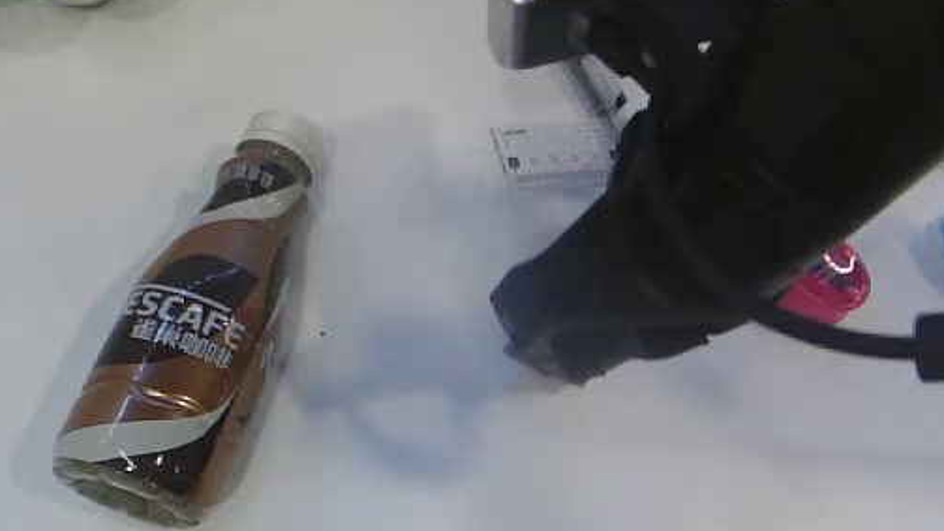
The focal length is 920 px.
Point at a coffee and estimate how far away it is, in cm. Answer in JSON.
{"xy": [188, 351], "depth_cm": 31.0}
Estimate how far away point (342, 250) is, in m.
0.395
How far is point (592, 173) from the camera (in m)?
0.421
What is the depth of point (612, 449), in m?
0.376
